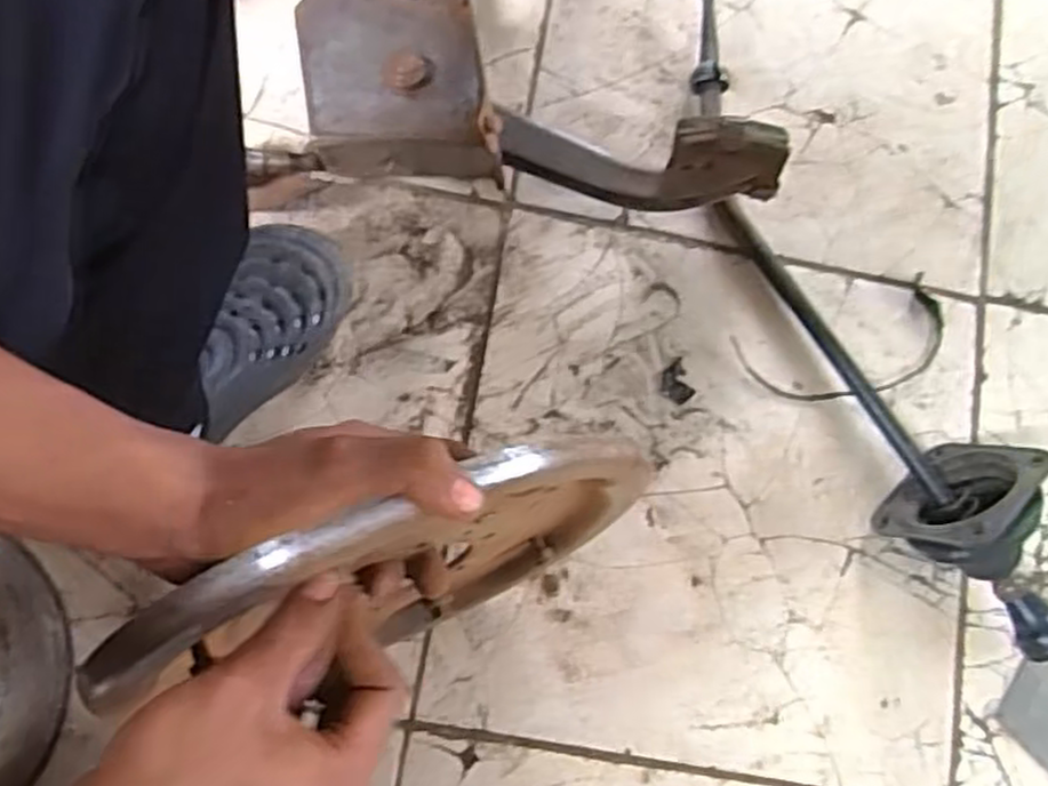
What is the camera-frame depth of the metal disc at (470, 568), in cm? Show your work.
Edge pixels: (80, 696), (648, 462)
Actual size across the view: about 33.2 cm
Size in pixels = sqrt((648 - 80)^2 + (696 - 462)^2) = 614 px
Focal length: about 850 px
Depth = focal length * actual size / size in pixels = 850 * 33.2 / 614 = 46.0 cm
